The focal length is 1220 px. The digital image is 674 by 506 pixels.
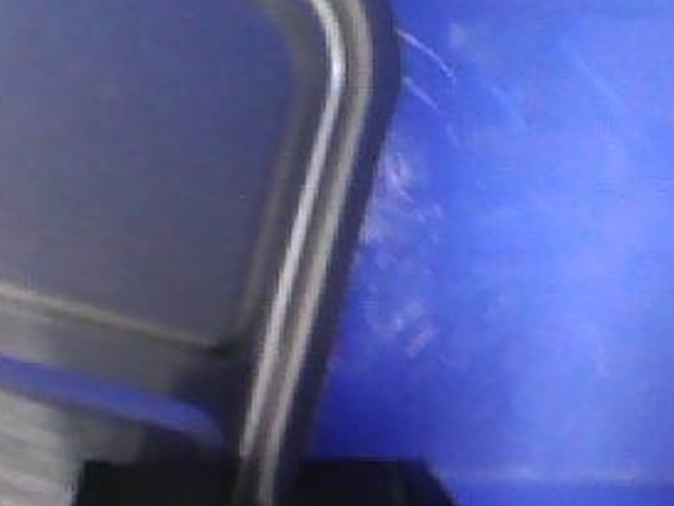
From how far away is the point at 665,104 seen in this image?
31.4 cm

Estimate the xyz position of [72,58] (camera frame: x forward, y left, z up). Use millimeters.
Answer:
(119, 26, 19)

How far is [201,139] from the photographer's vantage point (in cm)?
12.1

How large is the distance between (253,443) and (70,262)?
27 mm

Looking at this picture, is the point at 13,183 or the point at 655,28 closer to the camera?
the point at 13,183

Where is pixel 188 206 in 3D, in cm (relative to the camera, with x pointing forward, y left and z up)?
(12.3, 1.5, 0.5)

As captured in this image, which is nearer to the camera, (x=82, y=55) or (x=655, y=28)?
(x=82, y=55)

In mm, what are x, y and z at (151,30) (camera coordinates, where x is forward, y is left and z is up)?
(118, 18, 22)

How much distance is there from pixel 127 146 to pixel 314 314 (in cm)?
2.5

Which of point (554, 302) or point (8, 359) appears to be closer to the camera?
point (8, 359)

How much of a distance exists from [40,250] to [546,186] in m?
0.204

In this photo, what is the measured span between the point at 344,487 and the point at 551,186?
0.212 m

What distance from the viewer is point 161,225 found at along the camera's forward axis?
123 millimetres

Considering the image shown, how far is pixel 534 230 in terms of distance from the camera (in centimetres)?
31.0

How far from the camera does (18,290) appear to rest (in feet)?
0.411

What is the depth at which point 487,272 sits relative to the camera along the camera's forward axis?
307 mm

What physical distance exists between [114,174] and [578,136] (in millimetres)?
207

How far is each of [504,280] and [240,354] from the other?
0.192 metres

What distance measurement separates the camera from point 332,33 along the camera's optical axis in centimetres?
11.5

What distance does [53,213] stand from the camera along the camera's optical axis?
0.404 feet

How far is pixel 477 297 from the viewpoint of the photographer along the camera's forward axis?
1.005 ft
